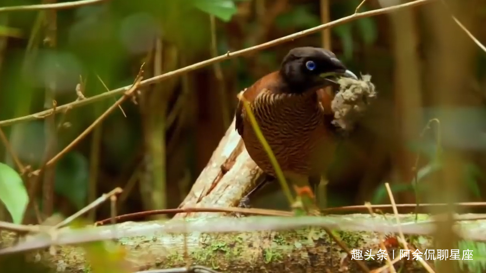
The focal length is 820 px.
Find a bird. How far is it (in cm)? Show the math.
Pixel: (291, 115)
Edge pixels: (248, 205), (313, 48)
Size in pixels = sqrt((313 - 248)^2 + (205 - 48)^2) = 170 px
Actual size: about 14.5 cm
Depth = focal length * actual size / size in pixels = 820 * 14.5 / 170 = 69.9 cm
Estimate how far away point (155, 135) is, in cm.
84.7
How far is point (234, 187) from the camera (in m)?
0.734
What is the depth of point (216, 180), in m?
0.741
